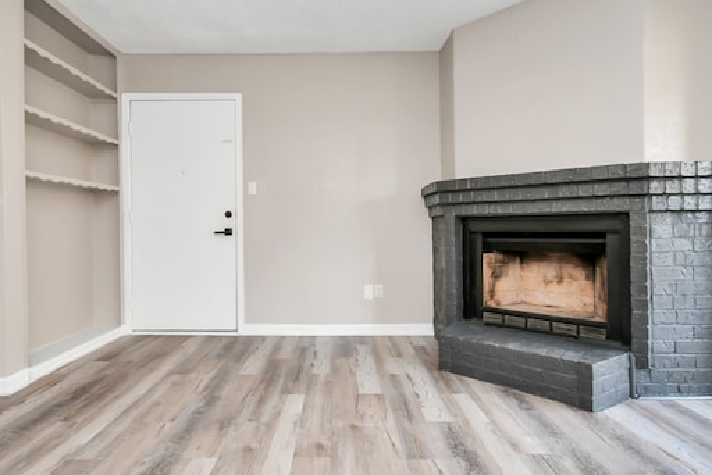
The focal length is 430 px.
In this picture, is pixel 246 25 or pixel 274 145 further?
pixel 274 145

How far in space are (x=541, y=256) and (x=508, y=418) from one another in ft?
3.72

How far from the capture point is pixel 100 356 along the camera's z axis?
302 cm

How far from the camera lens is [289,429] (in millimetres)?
1957

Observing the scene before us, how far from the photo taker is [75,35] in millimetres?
3027

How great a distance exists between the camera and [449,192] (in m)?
3.00

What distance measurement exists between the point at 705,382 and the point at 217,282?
3239mm

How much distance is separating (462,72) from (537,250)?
135cm

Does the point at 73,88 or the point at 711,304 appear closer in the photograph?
the point at 711,304

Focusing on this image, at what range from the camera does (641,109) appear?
93.2 inches

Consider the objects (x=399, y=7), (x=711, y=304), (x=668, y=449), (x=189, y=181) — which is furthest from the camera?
(x=189, y=181)

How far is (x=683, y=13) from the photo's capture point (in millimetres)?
2378

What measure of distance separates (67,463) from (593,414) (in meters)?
2.33

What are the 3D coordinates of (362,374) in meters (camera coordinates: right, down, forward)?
(0.03, 0.84, 2.69)

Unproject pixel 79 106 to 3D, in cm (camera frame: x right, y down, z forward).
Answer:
(-221, -105, 330)

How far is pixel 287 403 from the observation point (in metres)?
2.24

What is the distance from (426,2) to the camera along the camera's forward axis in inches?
108

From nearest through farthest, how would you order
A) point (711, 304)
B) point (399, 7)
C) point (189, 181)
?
point (711, 304)
point (399, 7)
point (189, 181)

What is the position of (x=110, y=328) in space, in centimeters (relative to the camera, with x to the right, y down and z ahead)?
(-200, 74, 343)

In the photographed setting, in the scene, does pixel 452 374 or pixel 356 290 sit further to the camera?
pixel 356 290

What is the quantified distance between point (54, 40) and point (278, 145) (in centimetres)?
176

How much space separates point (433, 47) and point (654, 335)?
2.52m

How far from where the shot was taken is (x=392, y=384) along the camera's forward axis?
254 centimetres
